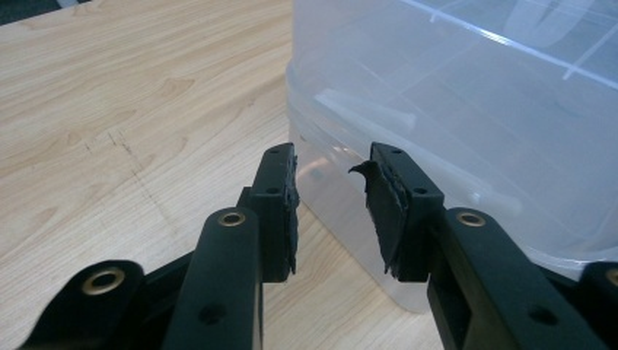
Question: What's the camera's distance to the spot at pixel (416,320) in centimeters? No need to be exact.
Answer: Looks like 24 centimetres.

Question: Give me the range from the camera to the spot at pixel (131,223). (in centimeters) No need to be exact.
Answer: It's about 25 centimetres away.

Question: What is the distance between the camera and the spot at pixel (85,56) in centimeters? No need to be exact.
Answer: It's 34 centimetres away.

